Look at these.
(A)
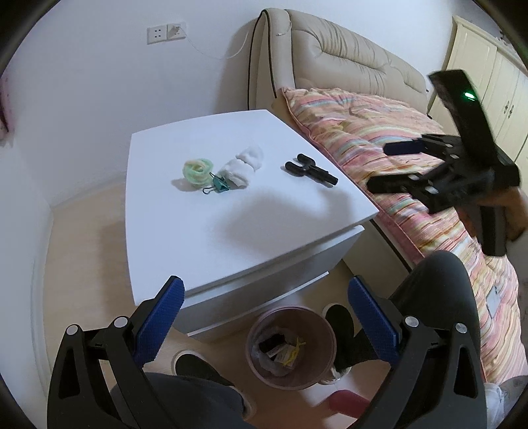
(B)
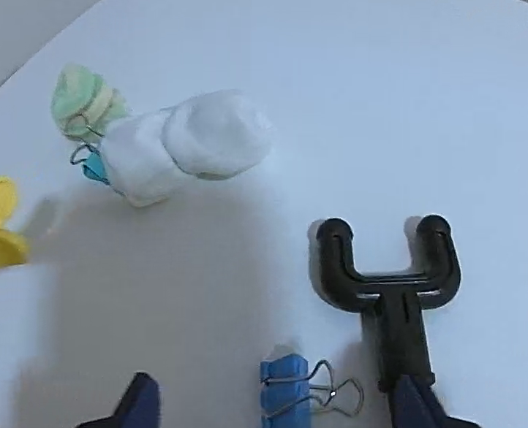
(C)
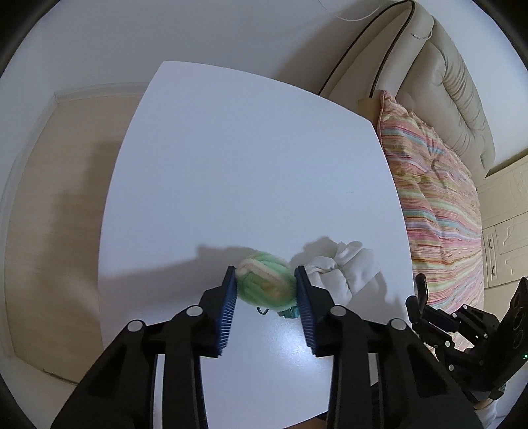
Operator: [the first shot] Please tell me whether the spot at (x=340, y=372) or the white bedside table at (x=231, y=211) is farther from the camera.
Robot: spot at (x=340, y=372)
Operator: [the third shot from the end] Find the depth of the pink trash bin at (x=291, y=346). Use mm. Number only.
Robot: 521
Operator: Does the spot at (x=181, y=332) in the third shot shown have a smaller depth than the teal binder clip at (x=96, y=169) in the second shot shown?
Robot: yep
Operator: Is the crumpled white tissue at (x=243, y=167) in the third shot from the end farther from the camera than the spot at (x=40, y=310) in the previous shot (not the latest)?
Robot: yep
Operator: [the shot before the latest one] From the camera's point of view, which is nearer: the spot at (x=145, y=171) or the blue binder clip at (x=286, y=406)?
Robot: blue binder clip at (x=286, y=406)
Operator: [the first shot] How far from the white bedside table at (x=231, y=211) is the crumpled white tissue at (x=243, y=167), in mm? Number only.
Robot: 63
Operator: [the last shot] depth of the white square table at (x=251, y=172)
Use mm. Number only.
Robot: 167
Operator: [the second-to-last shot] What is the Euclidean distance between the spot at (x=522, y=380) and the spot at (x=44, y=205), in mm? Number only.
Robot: 216
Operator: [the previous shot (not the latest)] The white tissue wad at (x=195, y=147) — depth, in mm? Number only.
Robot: 167
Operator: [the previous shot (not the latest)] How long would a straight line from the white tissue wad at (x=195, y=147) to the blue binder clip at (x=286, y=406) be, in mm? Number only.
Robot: 98
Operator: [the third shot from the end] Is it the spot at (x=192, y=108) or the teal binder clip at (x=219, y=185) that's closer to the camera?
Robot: teal binder clip at (x=219, y=185)
